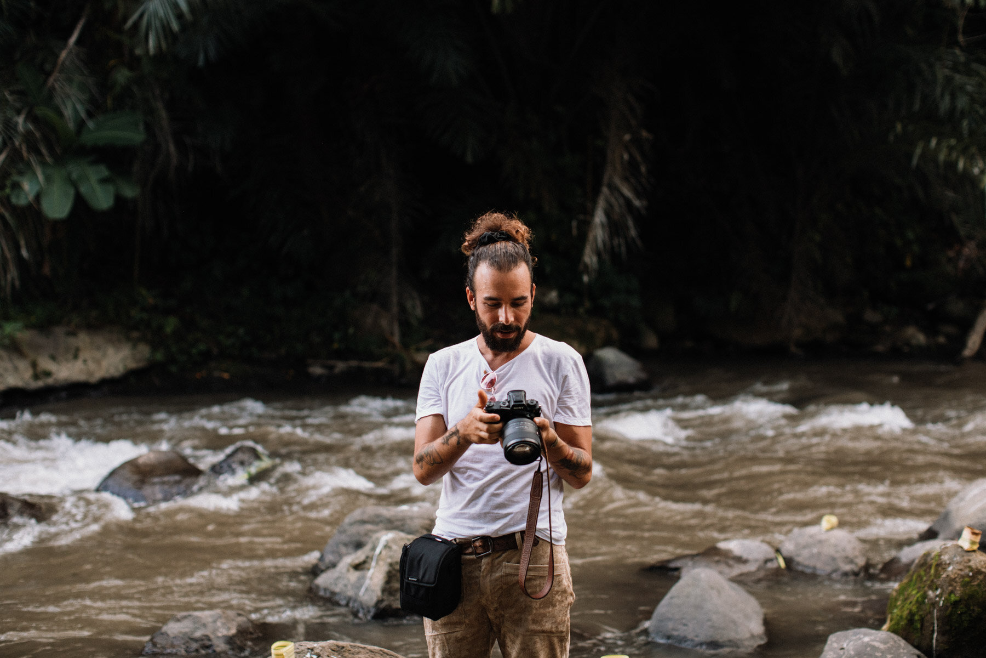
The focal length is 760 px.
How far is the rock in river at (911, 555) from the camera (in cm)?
400.4
